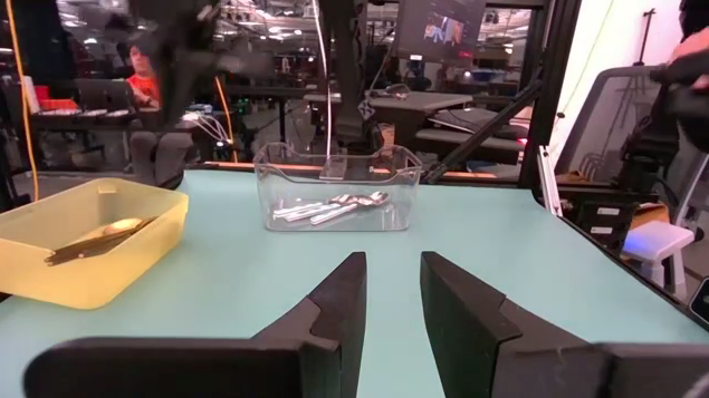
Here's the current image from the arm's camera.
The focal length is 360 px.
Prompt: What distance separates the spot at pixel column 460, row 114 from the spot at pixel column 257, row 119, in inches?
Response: 112.8 in

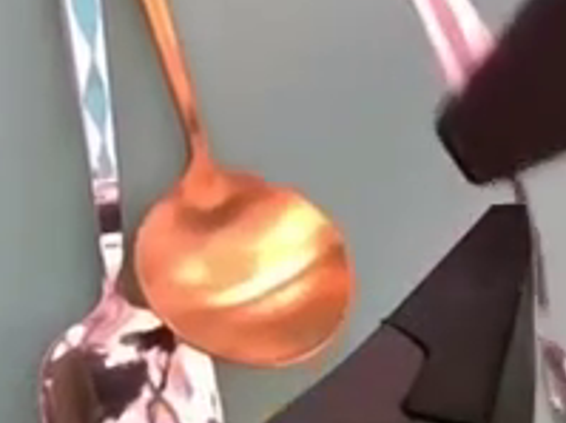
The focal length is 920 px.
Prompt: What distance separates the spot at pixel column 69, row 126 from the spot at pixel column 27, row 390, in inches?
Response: 2.3 in

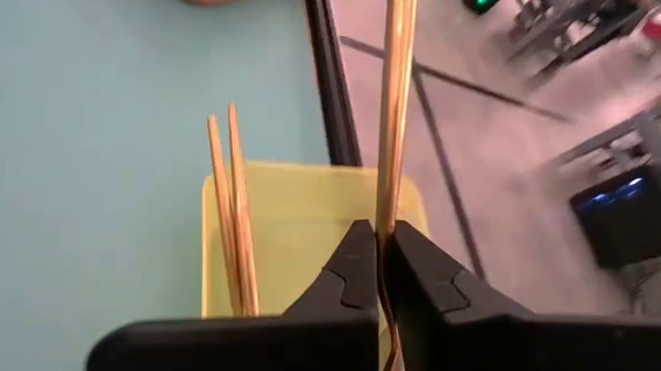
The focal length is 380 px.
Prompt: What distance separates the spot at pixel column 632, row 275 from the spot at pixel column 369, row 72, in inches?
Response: 78.3 in

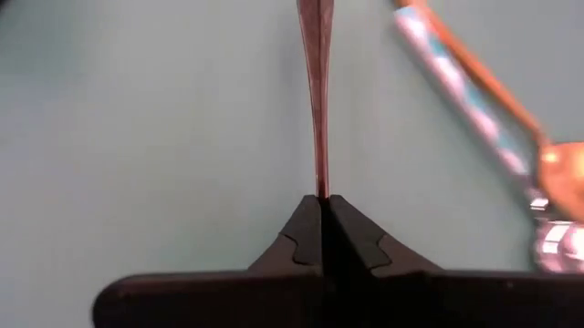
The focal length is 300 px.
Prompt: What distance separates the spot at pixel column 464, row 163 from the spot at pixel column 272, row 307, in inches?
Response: 5.8 in

